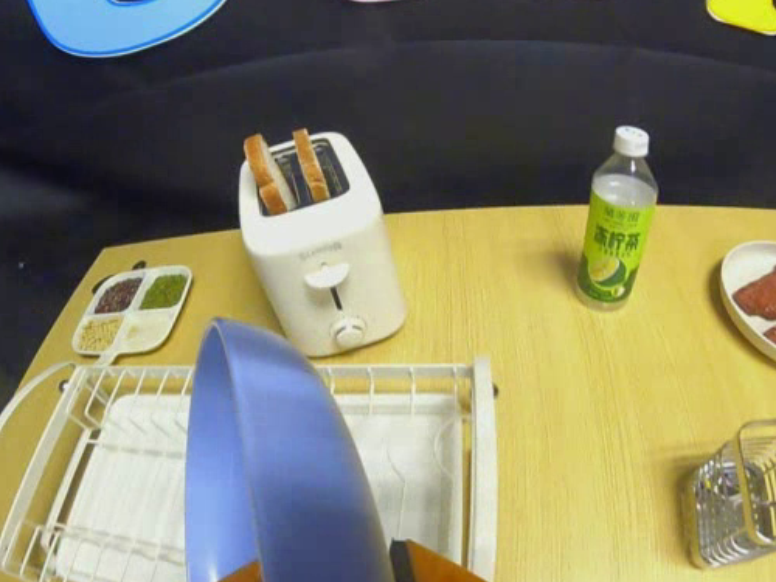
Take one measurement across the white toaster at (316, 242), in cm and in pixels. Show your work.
Physical span ≈ 11.4 cm
Opposite edges: (250, 259), (386, 225)
Span in pixels = √((386 − 250)² + (259 − 225)²) = 140 px
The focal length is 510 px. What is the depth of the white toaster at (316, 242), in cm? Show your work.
Depth = focal length × physical span ÷ span in pixels = 510 × 11.4 ÷ 140 = 41.5 cm
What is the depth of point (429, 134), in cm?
60.1
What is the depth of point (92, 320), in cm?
58.6
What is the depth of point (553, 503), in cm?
35.8
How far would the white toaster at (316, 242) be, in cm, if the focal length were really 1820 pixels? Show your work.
Depth = focal length × physical span ÷ span in pixels = 1820 × 11.4 ÷ 140 = 148.2 cm
